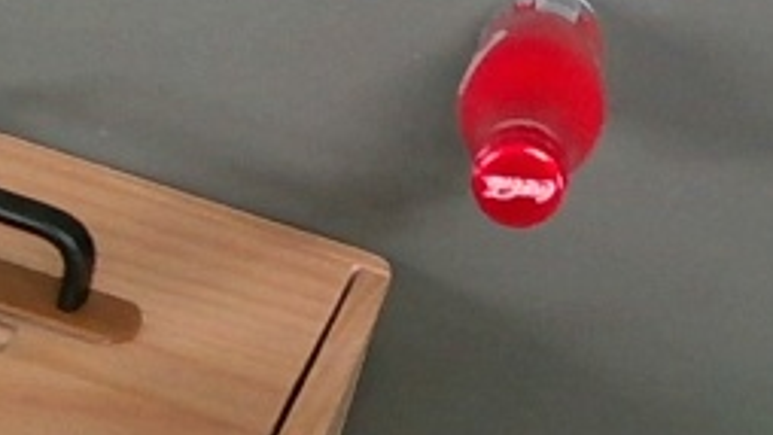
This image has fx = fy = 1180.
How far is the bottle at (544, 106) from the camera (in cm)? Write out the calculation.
True size ≈ 5.2 cm
Edges: (458, 106), (607, 106)
Size in the image = 607 - 458 = 149 px
Distance = focal length × true size / size in the image = 1180 × 5.2 / 149 = 41.2 cm
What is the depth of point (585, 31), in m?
0.468
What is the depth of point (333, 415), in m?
0.410
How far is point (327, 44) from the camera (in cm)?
52.0
